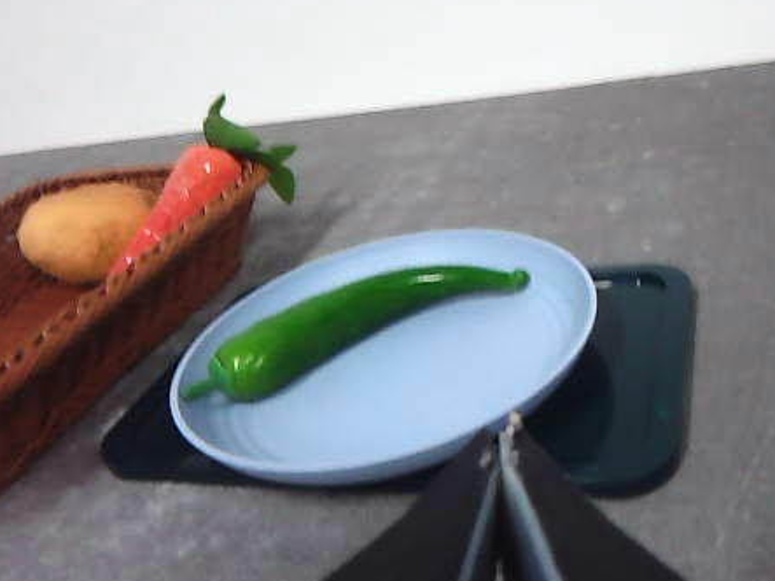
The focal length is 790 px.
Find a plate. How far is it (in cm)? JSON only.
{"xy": [399, 399], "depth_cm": 35.8}
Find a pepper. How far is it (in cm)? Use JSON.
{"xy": [263, 359], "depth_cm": 36.5}
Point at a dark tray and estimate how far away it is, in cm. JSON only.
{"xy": [613, 422], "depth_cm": 32.2}
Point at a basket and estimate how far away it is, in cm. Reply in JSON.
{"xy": [25, 347], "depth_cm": 34.5}
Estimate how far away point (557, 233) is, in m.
0.48
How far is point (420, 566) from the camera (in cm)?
8.6
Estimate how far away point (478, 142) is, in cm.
65.0
